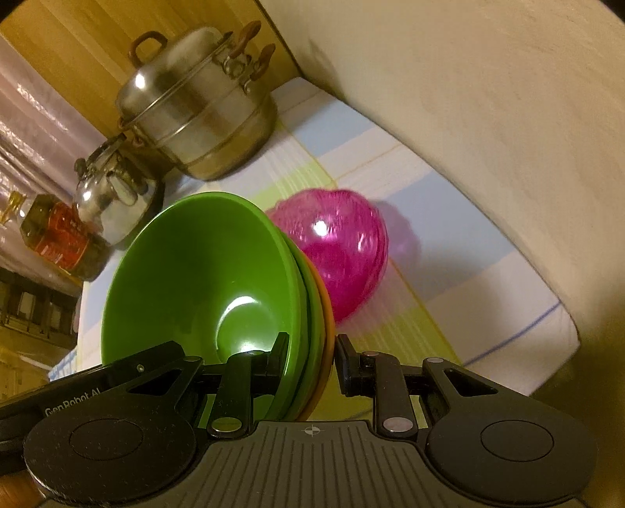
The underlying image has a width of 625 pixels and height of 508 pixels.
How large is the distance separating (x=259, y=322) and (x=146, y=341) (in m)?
0.08

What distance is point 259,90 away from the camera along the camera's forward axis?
0.48 meters

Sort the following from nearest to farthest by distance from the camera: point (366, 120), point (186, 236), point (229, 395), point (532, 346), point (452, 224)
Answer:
1. point (229, 395)
2. point (186, 236)
3. point (532, 346)
4. point (452, 224)
5. point (366, 120)

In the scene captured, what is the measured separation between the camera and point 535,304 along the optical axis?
0.738ft

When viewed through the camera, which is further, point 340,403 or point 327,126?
point 327,126

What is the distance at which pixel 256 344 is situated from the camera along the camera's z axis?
0.18 meters

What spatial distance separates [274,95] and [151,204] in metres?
0.41

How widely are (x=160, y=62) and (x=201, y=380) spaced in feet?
1.69

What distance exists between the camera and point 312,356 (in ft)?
0.34

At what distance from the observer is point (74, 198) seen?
0.54 meters

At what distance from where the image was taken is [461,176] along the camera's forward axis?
0.30 metres

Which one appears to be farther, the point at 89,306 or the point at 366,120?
the point at 89,306

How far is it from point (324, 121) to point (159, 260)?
0.45 metres

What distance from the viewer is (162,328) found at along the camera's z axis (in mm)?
177

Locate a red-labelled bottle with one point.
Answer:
(59, 238)

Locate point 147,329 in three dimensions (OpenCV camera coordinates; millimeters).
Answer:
(-108, 40, 169)

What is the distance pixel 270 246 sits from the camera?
0.486 feet

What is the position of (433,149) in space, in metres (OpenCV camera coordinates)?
(0.157, -0.154, 0.331)
